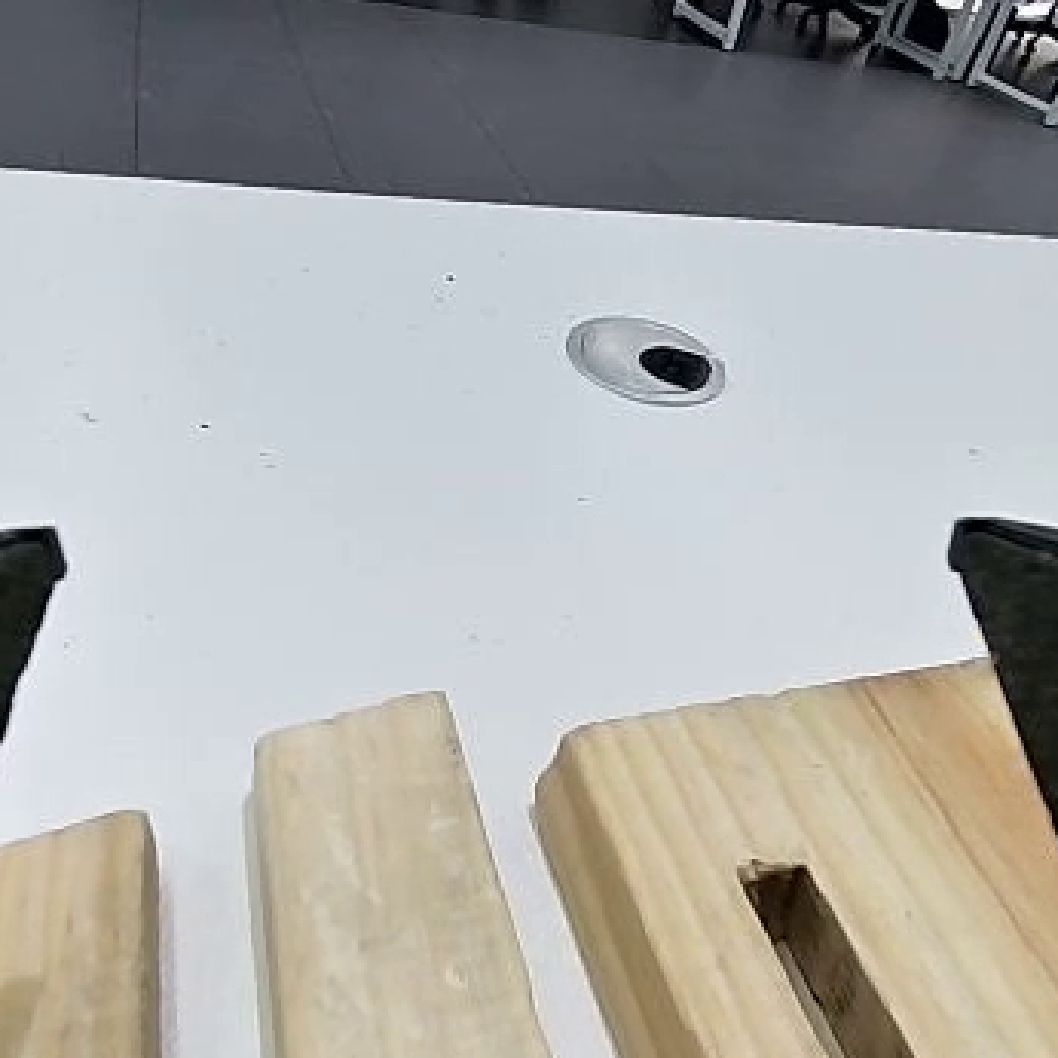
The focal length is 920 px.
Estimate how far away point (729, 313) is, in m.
0.396
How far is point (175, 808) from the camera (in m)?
0.172
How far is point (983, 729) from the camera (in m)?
0.186
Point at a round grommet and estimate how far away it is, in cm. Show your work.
Position in the image: (649, 362)
Endpoints: (566, 341), (723, 380)
Size in pixels = sqrt((723 - 566)^2 + (380 - 341)^2) = 162 px
Physical size ≈ 6.1 cm
Depth = focal length * physical size / size in pixels = 920 * 6.1 / 162 = 34.6 cm
